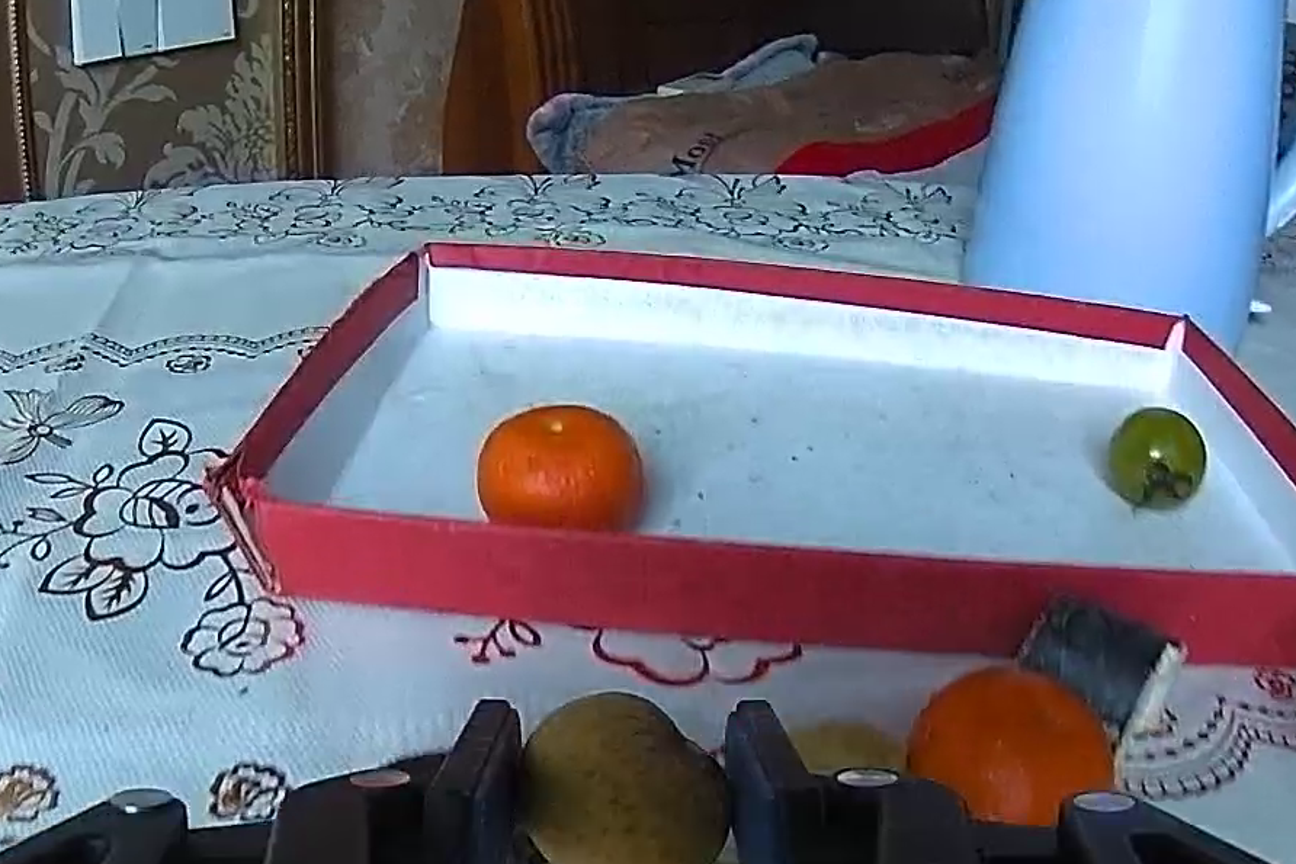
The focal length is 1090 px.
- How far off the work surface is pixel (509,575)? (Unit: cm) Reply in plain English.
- Relative to the work surface, the height of pixel (509,575) is 1.7 cm.
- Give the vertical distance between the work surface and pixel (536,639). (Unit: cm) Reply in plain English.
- Measured up from the work surface, pixel (536,639) is at 0.0 cm.
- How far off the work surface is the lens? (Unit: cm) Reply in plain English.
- The lens's height over the work surface is 16.5 cm.
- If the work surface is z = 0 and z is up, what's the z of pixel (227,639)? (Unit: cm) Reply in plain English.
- Pixel (227,639) is 0.0 cm above the work surface.
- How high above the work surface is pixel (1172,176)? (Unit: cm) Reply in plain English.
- Measured up from the work surface, pixel (1172,176) is at 8.4 cm.
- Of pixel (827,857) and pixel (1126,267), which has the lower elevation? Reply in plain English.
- The one that's lower is pixel (1126,267).
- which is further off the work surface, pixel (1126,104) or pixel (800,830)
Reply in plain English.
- The one that's higher is pixel (1126,104).
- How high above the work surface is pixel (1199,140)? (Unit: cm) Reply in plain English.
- Pixel (1199,140) is 10.3 cm above the work surface.
